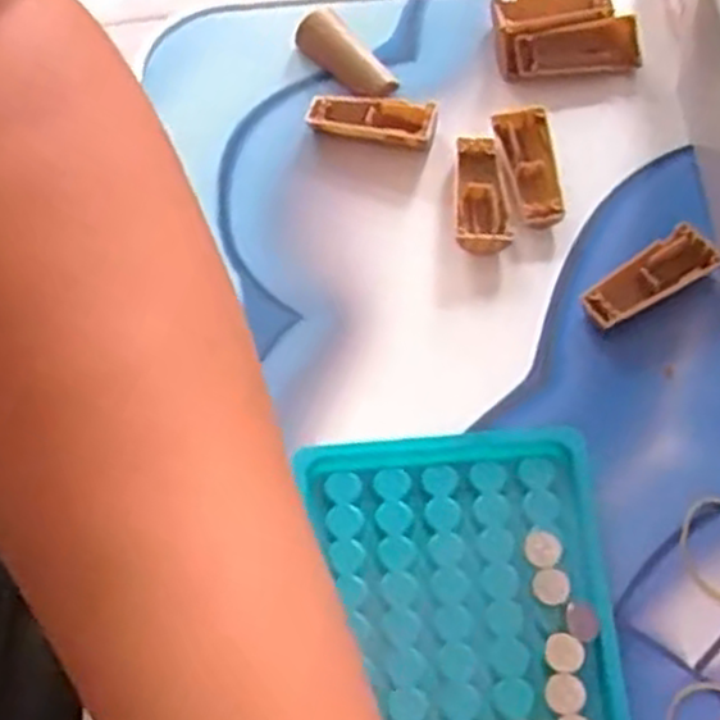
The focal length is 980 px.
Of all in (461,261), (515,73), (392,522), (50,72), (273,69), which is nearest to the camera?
(50,72)

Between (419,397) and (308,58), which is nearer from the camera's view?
(419,397)

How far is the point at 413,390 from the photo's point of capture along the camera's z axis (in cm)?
33.0

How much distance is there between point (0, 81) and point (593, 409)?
20.4 centimetres

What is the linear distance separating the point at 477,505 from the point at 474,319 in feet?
0.230

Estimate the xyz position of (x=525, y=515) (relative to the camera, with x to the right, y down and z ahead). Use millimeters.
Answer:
(53, 49, 307)

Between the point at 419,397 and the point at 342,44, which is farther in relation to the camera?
the point at 342,44

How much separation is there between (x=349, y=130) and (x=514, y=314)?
0.329ft

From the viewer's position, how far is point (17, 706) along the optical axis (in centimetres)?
30.7

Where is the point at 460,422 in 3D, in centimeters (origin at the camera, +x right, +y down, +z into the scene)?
(3.4, 2.1, 32.4)

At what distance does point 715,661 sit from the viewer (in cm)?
28.6

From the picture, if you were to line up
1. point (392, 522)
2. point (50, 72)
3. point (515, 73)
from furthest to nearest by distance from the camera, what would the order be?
point (515, 73) > point (392, 522) > point (50, 72)

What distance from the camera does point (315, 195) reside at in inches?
14.95

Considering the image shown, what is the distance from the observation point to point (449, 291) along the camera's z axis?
1.154 ft

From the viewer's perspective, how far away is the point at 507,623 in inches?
11.51

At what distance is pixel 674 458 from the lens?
316 millimetres

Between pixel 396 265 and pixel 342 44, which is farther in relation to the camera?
pixel 342 44

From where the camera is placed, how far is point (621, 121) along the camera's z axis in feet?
1.268

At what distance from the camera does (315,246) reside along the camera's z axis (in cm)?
36.7

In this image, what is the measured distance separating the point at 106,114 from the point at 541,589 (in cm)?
18.2

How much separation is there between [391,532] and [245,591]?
0.119m

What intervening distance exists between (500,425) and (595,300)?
57 millimetres

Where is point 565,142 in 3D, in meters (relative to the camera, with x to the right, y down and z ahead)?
(0.080, -0.084, 0.379)
